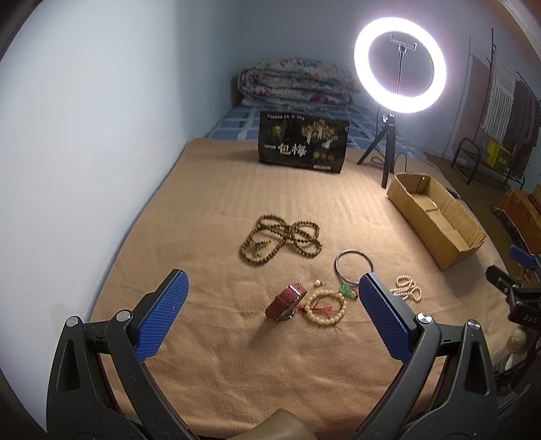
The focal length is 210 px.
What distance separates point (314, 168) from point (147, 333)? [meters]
It's about 0.538 m.
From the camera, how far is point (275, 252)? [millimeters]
Roughly 339 mm.
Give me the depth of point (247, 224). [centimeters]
The depth is 38.5 cm.
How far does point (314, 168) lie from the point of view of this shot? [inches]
I'd estimate 21.5 in.
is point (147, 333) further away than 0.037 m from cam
Yep.
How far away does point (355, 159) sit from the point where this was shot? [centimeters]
Depth: 62.0 cm.
